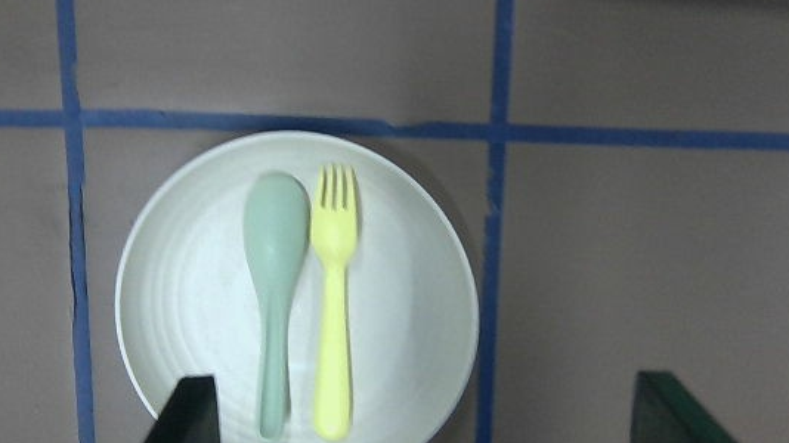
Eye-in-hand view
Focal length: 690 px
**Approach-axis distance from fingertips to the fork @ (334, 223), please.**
about 22.1 cm

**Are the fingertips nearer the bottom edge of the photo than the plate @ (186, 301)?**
yes

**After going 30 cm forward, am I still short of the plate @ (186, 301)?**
no

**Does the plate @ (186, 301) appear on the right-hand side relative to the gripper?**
no

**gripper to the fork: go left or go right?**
left

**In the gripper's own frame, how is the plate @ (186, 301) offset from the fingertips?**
left 12.5 cm / down 5.6 cm / forward 23.0 cm

